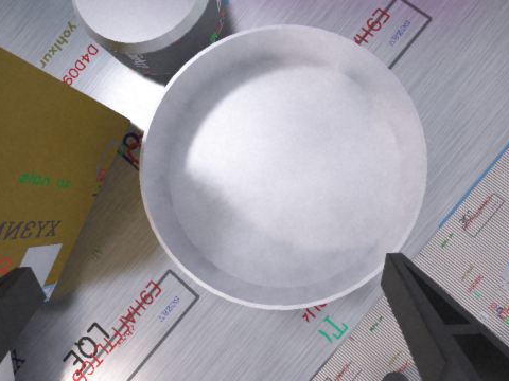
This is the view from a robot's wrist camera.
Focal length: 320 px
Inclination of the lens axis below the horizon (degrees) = 80
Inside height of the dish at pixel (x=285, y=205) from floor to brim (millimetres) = 28
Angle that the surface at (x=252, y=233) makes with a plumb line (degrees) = 90
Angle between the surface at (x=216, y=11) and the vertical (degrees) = 0
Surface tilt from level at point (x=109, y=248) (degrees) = 0
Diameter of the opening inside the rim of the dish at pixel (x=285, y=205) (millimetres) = 143
